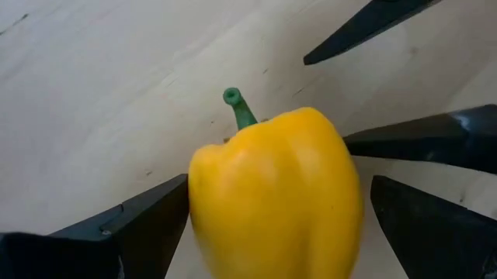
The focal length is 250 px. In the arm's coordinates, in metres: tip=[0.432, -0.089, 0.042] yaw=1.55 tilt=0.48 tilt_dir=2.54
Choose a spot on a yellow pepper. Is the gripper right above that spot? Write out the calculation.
Yellow pepper: at (271, 193)
Going straight down, the gripper lands at: (273, 185)
Offset right in the image ≈ -0.010 m
Offset up in the image ≈ 0.001 m
Image right, in the arm's axes = (cos(yaw), sin(yaw)) = (cos(1.55), sin(1.55)) = (0.021, 1.000)
Image up, in the arm's axes = (-sin(yaw), cos(yaw)) = (-1.000, 0.021)
Move = offset right × image right + offset up × image up = -0.010 × (0.021, 1.000) + 0.001 × (-1.000, 0.021) = (-0.001, -0.010) m
Target = tip + move = (0.432, -0.089) + (-0.001, -0.010) = (0.431, -0.099) m
Distance to move = √((-0.001)² + (-0.010)²) = 0.010 m
Lined up (within 0.02 m)? 0.010 < 0.02, so yes
